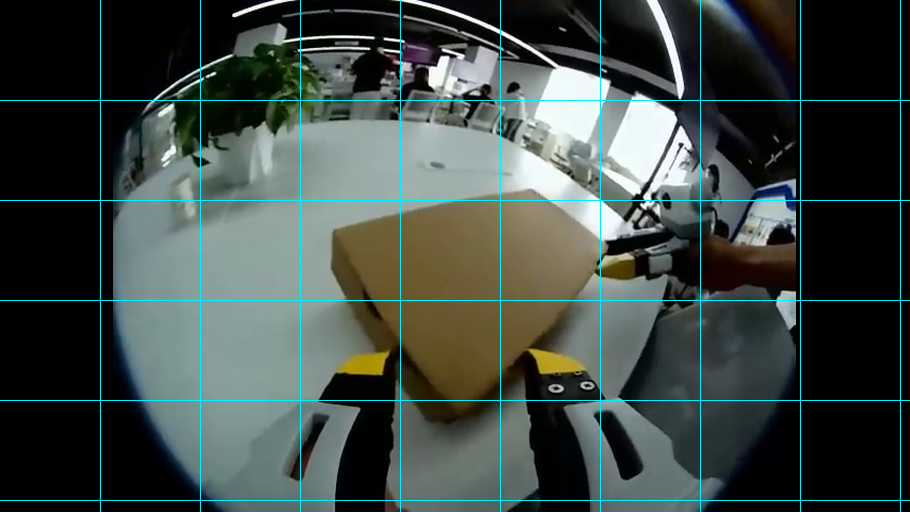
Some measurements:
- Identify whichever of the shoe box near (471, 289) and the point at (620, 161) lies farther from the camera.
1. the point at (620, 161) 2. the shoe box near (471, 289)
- 1. the point at (620, 161)
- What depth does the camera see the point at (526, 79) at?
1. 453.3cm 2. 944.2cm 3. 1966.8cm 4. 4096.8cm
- 1. 453.3cm
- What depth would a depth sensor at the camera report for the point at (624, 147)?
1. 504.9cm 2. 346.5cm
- 2. 346.5cm
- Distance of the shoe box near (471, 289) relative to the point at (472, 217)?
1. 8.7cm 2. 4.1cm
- 1. 8.7cm
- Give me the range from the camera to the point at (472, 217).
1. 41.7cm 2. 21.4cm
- 2. 21.4cm
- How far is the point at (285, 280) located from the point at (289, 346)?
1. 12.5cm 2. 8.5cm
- 2. 8.5cm
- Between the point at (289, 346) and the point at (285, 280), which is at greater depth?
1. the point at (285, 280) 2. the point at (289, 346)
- 1. the point at (285, 280)
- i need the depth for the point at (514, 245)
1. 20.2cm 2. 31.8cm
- 1. 20.2cm
